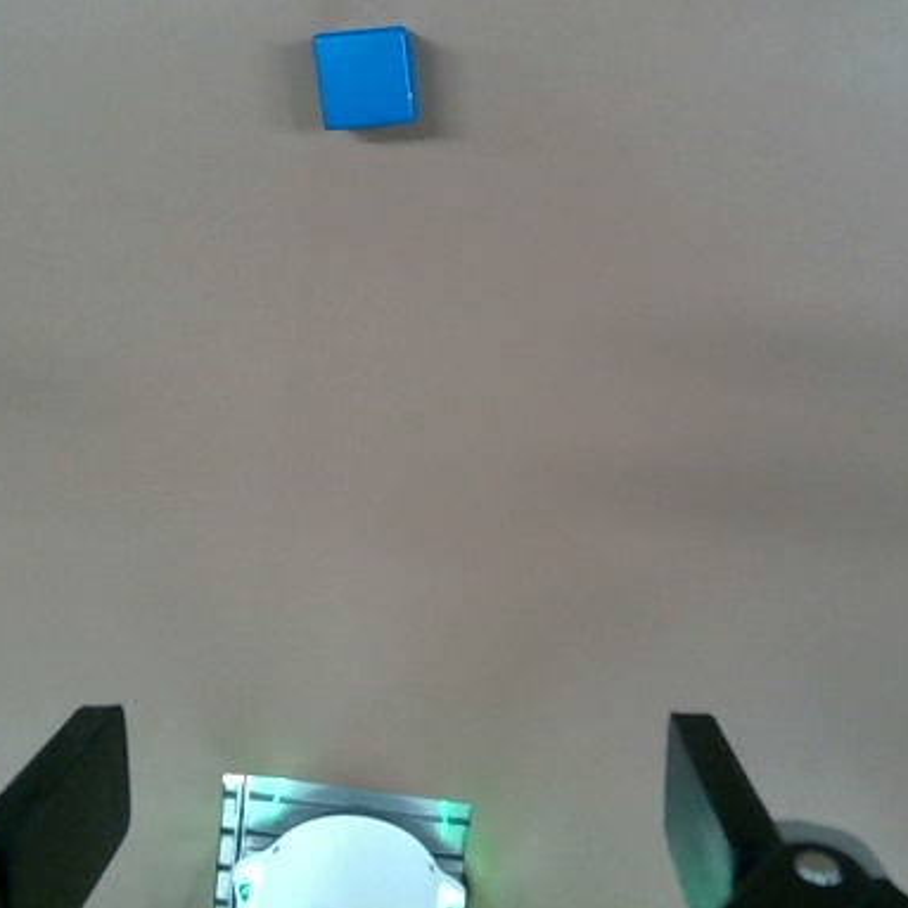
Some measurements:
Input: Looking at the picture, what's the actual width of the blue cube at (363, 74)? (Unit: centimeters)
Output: Side to side, the width of the blue cube at (363, 74) is about 5.3cm.
